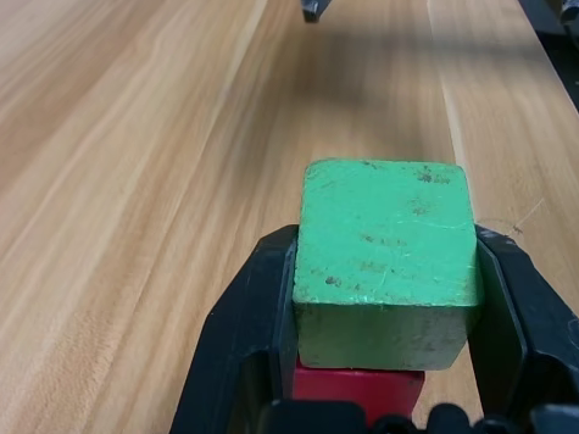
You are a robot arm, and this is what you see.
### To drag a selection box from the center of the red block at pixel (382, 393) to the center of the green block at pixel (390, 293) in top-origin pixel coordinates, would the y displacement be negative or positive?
negative

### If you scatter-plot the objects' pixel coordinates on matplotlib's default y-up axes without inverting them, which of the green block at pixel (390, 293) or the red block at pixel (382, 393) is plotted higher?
the red block

